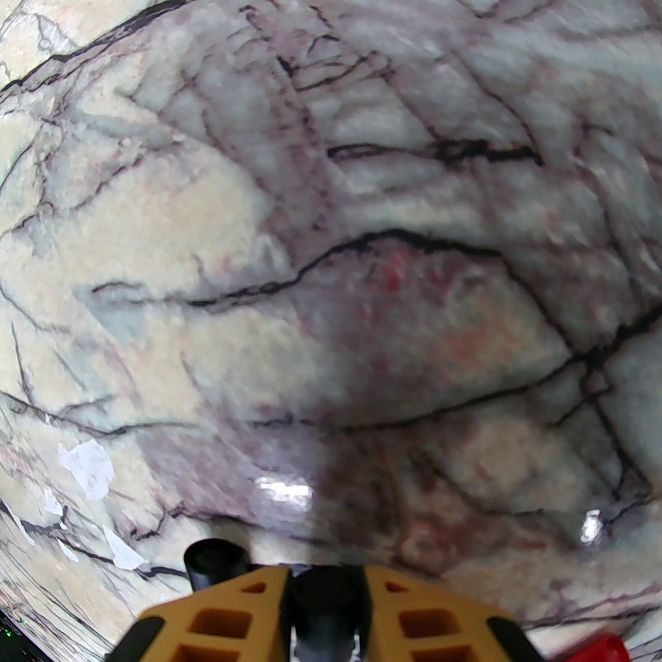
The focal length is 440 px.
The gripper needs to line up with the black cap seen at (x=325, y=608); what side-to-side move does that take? Left: 0.3 centimeters
